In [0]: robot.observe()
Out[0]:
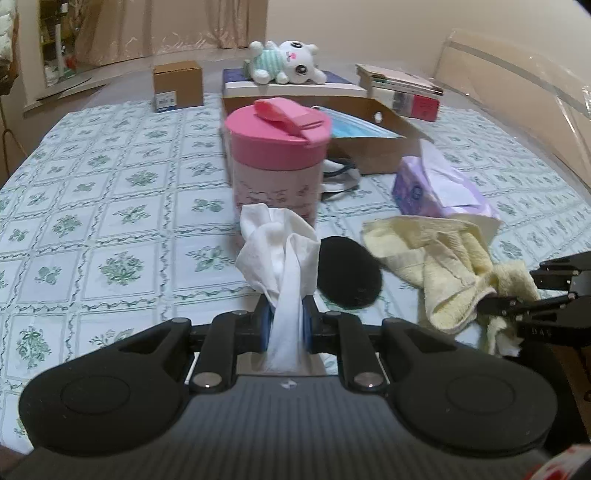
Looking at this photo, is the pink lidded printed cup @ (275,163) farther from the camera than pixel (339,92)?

No.

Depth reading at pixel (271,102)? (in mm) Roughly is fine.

Around 208 millimetres.

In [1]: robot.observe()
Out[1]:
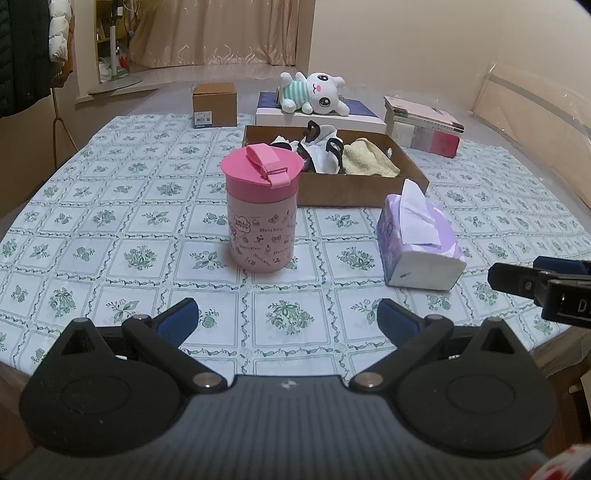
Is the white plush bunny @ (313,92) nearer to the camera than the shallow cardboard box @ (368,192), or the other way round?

The shallow cardboard box.

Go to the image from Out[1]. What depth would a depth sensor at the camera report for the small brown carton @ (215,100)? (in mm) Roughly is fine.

Around 670 millimetres.

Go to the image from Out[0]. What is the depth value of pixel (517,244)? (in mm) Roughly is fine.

Around 324 millimetres.

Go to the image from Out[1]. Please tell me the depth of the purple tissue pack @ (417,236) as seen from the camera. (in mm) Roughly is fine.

Around 318 millimetres.

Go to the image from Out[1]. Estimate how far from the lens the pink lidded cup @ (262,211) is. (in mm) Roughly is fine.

Around 294 millimetres.

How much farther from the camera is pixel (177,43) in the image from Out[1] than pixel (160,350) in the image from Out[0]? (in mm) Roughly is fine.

1647 millimetres.

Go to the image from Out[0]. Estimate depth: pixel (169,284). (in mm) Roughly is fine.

Around 242 millimetres.

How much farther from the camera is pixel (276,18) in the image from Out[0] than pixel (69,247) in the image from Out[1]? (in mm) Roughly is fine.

793 millimetres.

